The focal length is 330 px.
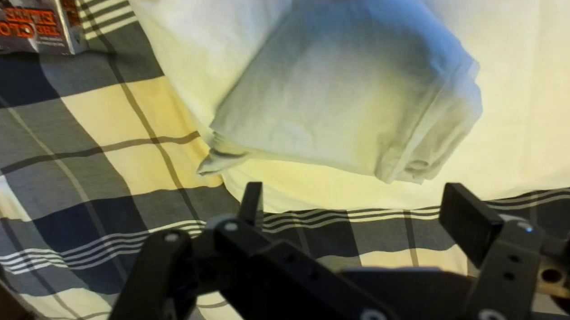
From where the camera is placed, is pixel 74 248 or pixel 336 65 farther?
pixel 74 248

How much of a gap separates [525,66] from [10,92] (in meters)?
0.528

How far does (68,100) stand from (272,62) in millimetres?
272

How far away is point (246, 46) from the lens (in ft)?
0.878

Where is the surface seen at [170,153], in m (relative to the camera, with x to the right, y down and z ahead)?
(-0.149, -0.009, 0.433)

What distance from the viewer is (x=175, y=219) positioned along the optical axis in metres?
0.497

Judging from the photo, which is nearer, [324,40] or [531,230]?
[531,230]

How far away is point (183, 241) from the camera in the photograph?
0.348 feet

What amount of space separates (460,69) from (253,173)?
0.724 feet

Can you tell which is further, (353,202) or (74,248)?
(74,248)

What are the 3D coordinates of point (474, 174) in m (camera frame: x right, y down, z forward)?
(0.183, 0.014, 0.318)

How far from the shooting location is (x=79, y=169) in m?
0.466

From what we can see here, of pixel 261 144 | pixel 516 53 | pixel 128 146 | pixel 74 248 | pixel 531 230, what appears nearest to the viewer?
pixel 531 230

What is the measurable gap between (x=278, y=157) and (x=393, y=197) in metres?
0.132

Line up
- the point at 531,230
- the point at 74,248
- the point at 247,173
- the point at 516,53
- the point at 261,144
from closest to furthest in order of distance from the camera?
the point at 531,230 < the point at 516,53 < the point at 261,144 < the point at 247,173 < the point at 74,248

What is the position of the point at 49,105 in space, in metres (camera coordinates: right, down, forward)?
(-0.281, -0.065, 0.399)

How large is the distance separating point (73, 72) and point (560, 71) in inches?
18.27

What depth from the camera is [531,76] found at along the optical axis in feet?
0.836

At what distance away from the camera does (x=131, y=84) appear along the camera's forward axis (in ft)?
1.247

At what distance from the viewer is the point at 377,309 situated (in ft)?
0.230

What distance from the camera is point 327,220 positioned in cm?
47.7

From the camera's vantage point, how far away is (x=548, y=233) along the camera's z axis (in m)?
0.434

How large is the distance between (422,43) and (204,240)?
0.732 ft
